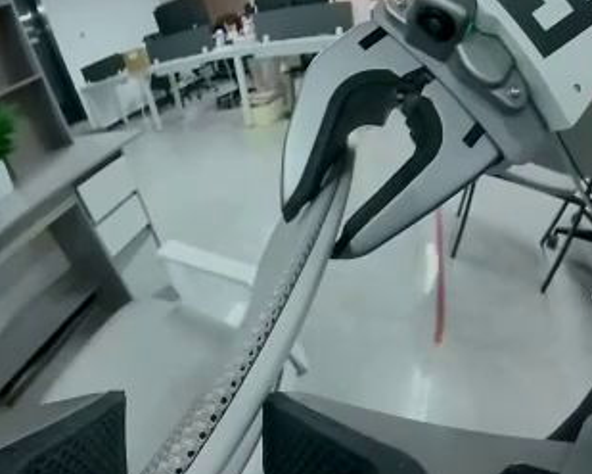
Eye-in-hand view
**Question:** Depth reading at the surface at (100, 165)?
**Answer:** 70 cm

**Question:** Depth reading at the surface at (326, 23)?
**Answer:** 213 cm

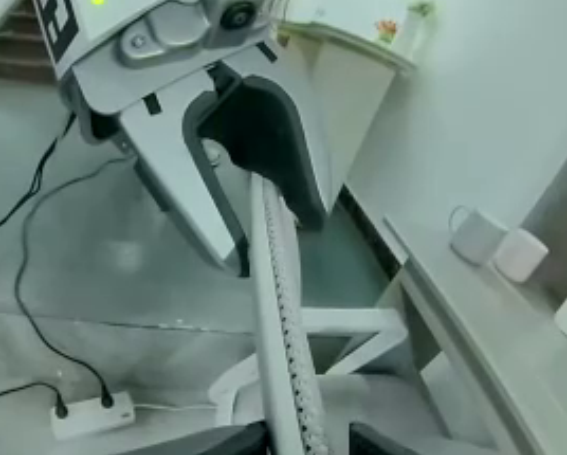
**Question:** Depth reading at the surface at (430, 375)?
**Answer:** 84 cm

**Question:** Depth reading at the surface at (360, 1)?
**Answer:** 175 cm

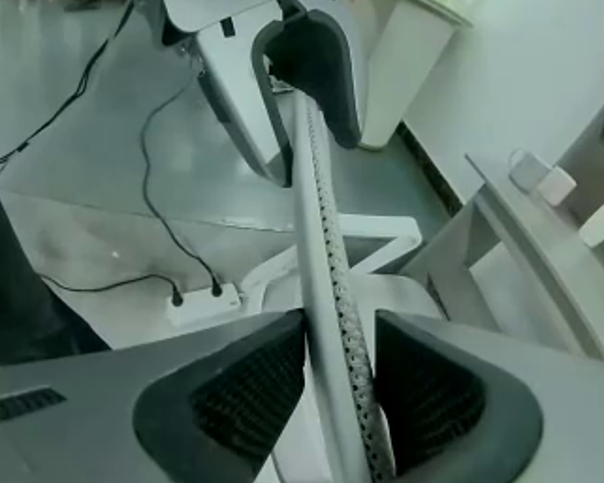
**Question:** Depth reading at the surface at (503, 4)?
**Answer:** 84 cm

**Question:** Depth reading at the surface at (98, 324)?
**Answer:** 79 cm

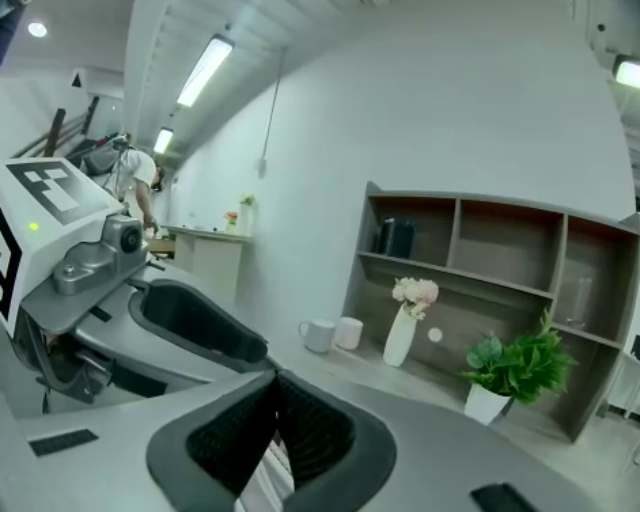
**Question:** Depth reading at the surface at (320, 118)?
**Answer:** 119 cm

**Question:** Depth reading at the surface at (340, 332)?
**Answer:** 70 cm

